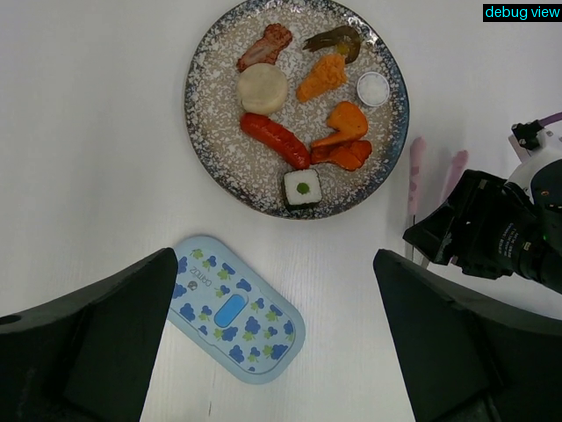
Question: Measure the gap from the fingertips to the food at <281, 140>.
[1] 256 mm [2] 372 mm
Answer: 1

